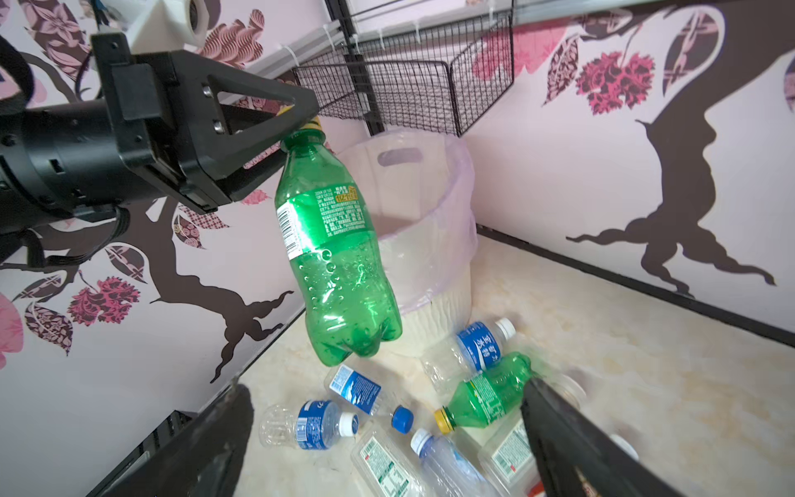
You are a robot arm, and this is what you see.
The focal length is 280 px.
The breadth of the green bottle at pixel 321,209 is about 5.3 cm.
Based on the photo, the length of the green bottle at pixel 321,209 is estimated at 14.5 cm.
